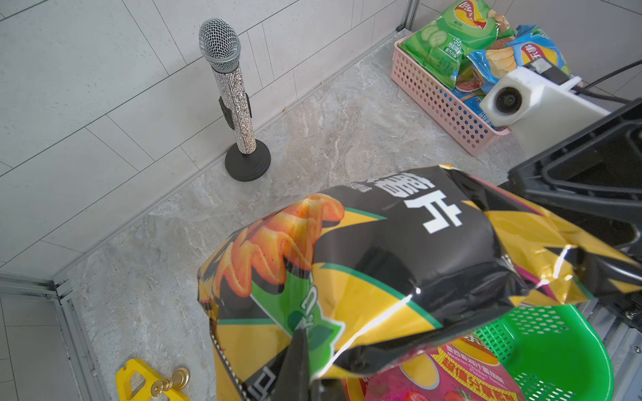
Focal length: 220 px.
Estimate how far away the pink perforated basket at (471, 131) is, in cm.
52.8
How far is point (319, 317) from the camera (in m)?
0.071
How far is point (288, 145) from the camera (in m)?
0.562
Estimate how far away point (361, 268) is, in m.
0.076
